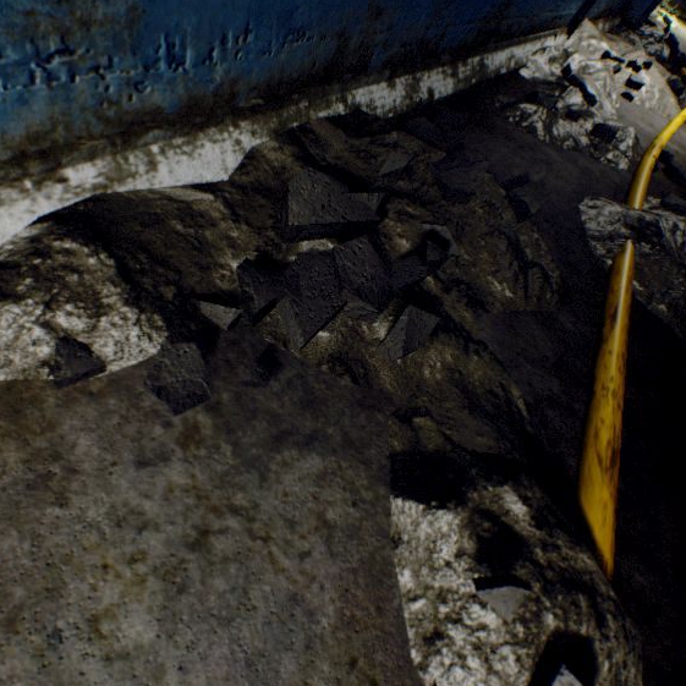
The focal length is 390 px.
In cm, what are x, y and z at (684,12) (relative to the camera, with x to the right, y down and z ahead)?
(1167, -1134, 1343)

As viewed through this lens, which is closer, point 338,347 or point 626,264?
point 338,347

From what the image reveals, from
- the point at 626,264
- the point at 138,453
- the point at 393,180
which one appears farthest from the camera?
the point at 626,264

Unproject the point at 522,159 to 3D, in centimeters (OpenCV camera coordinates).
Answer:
(87, -90, 191)

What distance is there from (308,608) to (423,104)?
1.90m

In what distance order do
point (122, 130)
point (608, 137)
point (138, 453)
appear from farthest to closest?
point (608, 137), point (122, 130), point (138, 453)

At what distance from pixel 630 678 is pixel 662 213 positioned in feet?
7.34

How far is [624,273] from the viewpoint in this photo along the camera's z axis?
1.52m

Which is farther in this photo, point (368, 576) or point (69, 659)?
point (368, 576)

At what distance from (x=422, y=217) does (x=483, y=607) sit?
3.25 ft

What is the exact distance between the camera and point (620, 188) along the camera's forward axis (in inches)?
86.0

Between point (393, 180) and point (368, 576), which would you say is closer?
point (368, 576)

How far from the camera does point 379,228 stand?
42.9 inches

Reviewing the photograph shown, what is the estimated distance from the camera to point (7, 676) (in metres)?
0.48

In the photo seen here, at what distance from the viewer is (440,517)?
0.74 metres

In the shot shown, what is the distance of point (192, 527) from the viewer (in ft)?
2.05

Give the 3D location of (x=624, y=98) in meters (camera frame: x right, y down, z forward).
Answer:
(2.46, -2.15, 3.44)

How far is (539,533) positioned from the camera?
71cm

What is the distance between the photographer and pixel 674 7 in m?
12.0

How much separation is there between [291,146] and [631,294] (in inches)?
55.9

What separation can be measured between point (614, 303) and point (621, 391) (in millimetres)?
406

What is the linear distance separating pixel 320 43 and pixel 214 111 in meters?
0.39

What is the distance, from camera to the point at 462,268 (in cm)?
120
